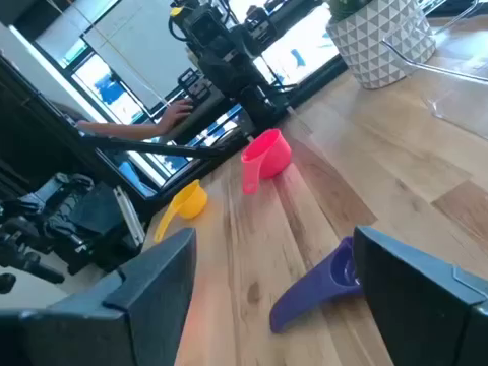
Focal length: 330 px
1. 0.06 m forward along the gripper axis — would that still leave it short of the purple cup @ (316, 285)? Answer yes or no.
yes
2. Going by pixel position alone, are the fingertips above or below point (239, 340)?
above
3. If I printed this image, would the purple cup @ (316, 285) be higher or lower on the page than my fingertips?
lower
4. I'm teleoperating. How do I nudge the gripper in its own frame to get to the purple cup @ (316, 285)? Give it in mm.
right: 50 mm, down: 128 mm, forward: 144 mm
